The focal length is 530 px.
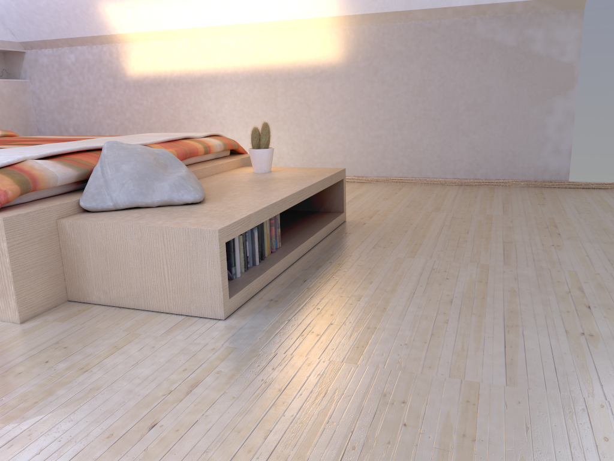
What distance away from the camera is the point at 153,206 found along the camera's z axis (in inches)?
80.1

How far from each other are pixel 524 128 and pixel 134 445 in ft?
12.0

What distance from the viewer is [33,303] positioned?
5.91 feet

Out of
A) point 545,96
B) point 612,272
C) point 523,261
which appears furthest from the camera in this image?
point 545,96

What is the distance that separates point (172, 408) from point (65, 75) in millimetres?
4858

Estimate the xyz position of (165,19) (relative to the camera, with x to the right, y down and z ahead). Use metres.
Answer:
(-1.21, -1.80, 4.55)

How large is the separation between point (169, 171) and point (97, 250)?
497 mm

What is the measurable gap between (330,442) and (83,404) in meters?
0.61

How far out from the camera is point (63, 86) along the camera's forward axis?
5.24 meters

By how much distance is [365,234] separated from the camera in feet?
9.10

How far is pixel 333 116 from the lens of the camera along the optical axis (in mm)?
4406

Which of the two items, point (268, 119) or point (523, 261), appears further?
point (268, 119)

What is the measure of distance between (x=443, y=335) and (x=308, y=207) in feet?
5.38

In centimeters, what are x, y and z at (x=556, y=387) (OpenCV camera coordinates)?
(60, 38, 129)

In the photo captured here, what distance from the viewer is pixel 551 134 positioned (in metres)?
3.89

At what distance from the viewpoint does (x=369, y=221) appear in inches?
120

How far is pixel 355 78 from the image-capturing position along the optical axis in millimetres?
4270

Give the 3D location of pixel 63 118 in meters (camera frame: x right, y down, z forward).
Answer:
(-2.44, -1.12, 5.33)

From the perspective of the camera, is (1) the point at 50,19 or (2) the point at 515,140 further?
(1) the point at 50,19

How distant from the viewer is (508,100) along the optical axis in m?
3.93

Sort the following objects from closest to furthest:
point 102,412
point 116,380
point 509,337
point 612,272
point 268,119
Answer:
point 102,412 → point 116,380 → point 509,337 → point 612,272 → point 268,119

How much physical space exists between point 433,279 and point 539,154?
2.37 metres

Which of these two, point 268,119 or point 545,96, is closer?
point 545,96
